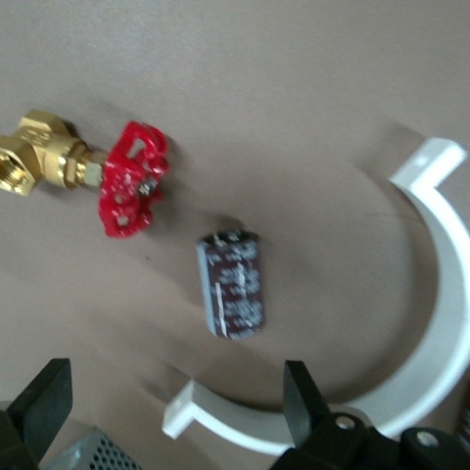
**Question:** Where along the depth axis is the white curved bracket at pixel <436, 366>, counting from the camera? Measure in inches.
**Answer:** 7.4 inches

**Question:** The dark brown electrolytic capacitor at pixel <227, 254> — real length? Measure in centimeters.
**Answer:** 5.2 centimeters

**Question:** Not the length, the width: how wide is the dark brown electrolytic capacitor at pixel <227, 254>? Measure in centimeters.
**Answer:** 2.7 centimeters

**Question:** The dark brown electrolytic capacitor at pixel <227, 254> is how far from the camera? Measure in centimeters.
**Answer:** 17.3 centimeters

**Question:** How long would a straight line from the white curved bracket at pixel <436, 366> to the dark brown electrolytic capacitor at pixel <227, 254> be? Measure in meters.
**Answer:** 0.121 meters

